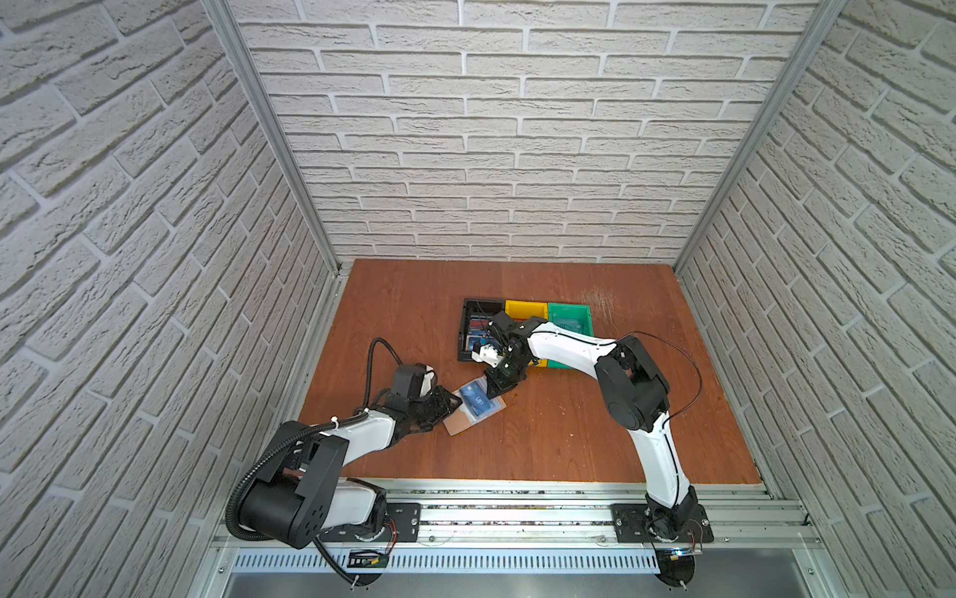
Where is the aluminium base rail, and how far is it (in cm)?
(452, 519), 77.0 cm
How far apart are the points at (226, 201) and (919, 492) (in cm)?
134.3
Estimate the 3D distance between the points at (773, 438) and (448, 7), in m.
1.203
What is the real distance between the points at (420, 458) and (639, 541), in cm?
49.5
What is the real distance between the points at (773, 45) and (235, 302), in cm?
129.5
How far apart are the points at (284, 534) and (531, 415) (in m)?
0.599
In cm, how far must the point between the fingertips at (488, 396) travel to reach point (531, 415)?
11.7
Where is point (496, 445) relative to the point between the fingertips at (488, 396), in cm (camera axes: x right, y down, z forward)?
2.0, 10.0, -6.4
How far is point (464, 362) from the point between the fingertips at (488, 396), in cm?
12.2
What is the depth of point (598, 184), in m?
1.059
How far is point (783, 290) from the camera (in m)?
0.834
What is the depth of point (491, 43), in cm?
77.4
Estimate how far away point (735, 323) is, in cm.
99.8
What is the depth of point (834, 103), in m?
0.720
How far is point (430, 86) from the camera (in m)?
0.844
